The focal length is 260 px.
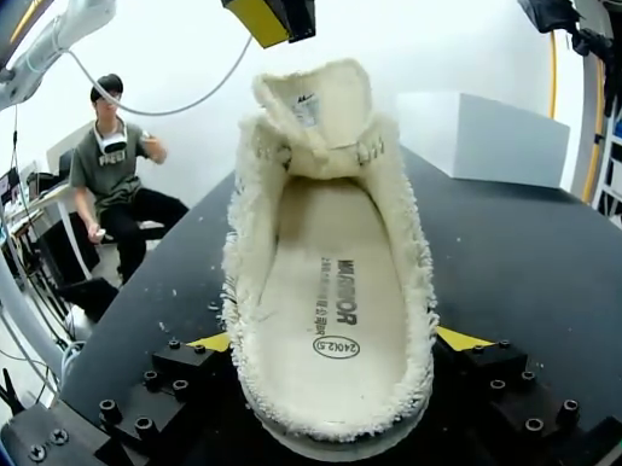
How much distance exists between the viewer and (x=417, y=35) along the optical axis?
45.02 inches

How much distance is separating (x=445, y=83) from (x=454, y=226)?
1.592 meters

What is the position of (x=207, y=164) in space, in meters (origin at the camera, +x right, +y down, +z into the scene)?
(-0.726, -0.469, 1.624)

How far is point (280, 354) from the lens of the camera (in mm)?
85

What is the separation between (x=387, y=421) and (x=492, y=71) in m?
2.001

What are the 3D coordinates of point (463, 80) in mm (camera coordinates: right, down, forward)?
(959, -1030, 1238)

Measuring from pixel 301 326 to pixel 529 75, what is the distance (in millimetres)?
2231

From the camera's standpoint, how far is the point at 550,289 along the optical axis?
125mm

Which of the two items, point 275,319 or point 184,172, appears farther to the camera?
point 184,172

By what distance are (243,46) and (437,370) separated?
1.741 metres

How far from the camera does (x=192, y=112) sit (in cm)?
144.2

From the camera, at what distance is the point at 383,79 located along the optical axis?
1322 mm

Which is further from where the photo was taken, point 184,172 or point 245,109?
point 184,172

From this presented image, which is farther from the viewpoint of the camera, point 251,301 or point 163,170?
point 163,170

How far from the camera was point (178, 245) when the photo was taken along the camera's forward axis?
0.726 ft

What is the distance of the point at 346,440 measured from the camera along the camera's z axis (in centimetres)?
5.5

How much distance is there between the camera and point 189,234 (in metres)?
0.240
